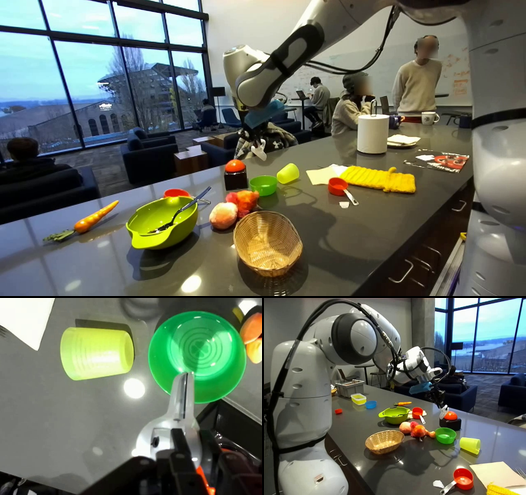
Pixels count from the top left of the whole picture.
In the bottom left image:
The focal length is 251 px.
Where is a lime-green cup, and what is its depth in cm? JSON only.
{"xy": [98, 353], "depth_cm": 33.1}
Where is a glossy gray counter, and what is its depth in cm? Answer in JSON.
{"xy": [41, 427], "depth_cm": 57.9}
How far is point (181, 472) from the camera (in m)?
0.11
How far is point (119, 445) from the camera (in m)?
0.52
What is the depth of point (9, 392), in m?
0.54
